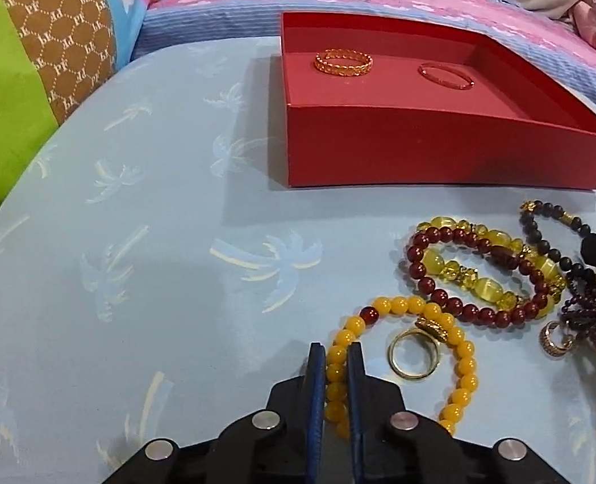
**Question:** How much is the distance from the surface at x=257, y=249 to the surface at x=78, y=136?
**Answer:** 207 millimeters

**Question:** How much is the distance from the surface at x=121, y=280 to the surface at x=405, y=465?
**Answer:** 141 millimeters

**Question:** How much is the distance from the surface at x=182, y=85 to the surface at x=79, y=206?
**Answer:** 166 millimeters

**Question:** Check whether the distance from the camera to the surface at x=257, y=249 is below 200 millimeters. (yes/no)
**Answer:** yes

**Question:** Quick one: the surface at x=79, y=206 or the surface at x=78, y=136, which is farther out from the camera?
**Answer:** the surface at x=78, y=136

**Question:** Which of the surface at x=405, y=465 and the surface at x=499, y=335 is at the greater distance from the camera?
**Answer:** the surface at x=499, y=335

